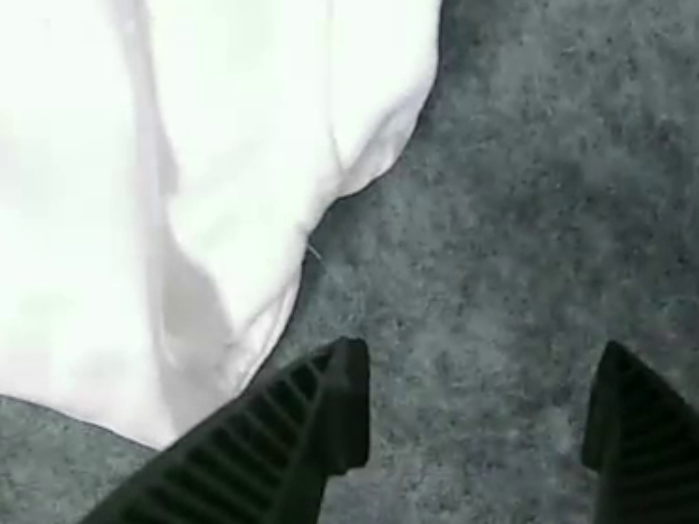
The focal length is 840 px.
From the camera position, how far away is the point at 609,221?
0.534 ft

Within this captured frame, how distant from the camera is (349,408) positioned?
120 millimetres

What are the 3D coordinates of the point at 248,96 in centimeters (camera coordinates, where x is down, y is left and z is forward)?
(-3.1, 1.9, 15.8)

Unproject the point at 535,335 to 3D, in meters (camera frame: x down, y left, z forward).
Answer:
(0.015, -0.037, 0.168)

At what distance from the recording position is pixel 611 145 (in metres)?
0.16

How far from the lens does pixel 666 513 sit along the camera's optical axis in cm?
9.0

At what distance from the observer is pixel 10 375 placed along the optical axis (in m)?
0.17

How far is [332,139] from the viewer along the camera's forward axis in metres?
0.16

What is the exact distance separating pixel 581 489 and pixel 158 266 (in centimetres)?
9.7

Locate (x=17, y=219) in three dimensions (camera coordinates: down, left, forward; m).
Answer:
(-0.008, 0.061, 0.164)

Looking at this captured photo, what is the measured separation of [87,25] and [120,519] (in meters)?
0.10

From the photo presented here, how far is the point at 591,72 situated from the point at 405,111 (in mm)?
36

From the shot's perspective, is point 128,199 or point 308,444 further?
point 128,199

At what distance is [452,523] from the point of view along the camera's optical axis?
0.583 feet

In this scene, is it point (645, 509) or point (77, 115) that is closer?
point (645, 509)

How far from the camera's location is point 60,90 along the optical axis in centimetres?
15.8

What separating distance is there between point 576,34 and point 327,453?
0.09m

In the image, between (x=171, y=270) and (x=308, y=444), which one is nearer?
(x=308, y=444)

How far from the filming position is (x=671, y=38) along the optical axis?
0.15m

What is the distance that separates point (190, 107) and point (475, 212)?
0.06 meters
